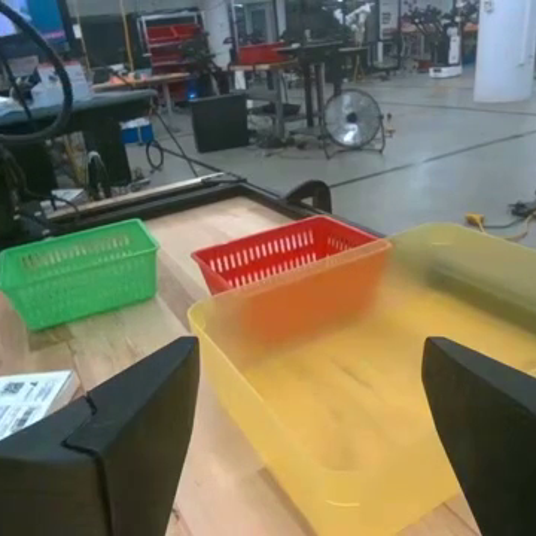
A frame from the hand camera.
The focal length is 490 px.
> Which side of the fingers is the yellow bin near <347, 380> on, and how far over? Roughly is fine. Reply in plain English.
Just about 48 millimeters to the right.
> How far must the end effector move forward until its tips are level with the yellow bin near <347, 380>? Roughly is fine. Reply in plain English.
209 millimeters ahead.
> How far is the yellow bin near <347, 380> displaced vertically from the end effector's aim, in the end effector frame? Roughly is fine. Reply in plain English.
144 millimeters down in the wrist view.
